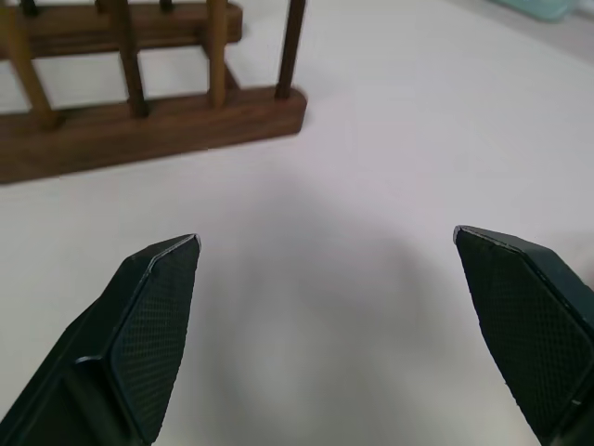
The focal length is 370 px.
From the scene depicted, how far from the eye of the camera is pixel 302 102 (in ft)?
0.66

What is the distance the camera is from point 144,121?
175 millimetres

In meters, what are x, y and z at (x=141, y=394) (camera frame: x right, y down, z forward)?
(-0.027, 0.031, 0.065)

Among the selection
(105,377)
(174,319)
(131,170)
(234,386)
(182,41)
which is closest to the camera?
(105,377)

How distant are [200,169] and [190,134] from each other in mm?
18

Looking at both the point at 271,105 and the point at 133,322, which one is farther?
the point at 271,105

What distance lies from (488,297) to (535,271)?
0.056 feet

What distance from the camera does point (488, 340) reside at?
0.08 m

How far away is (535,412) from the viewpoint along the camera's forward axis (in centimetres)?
6.8

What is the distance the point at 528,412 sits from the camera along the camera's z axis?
7.0 centimetres

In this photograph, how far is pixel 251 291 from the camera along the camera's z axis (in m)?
0.14

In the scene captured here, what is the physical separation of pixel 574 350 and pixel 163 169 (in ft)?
0.56

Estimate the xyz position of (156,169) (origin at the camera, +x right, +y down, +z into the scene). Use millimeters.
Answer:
(-68, -26, 182)

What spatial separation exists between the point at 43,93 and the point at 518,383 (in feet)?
0.61

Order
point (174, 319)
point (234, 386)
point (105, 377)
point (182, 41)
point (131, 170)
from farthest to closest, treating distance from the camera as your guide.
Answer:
1. point (182, 41)
2. point (131, 170)
3. point (234, 386)
4. point (174, 319)
5. point (105, 377)

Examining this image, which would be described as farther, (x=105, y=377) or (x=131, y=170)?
(x=131, y=170)

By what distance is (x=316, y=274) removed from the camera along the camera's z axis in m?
0.15

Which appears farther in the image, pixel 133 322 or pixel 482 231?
pixel 482 231

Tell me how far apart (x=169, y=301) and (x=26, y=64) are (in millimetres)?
123

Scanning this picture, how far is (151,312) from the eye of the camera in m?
0.07

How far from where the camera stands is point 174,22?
9.58 inches

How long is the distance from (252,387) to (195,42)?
9.23 inches

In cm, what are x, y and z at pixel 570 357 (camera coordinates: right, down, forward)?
(4.6, 2.3, 6.0)
